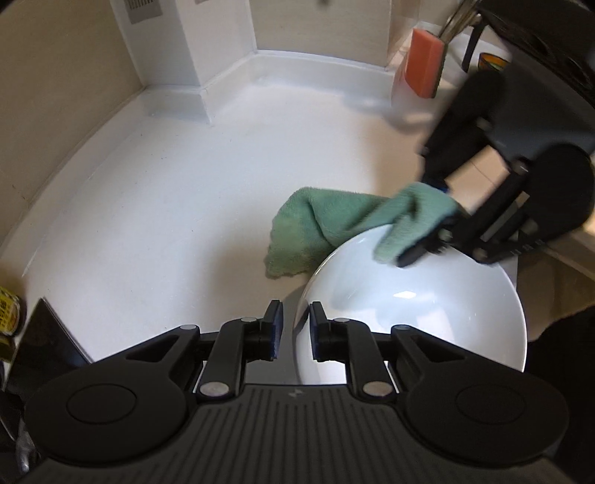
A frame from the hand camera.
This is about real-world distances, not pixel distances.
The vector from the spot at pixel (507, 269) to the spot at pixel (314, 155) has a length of twenty-seven centimetres.
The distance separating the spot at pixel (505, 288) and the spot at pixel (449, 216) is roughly seven centimetres.
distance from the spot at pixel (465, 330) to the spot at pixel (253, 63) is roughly fifty centimetres
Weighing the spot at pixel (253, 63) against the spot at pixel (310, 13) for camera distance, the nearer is the spot at pixel (310, 13).
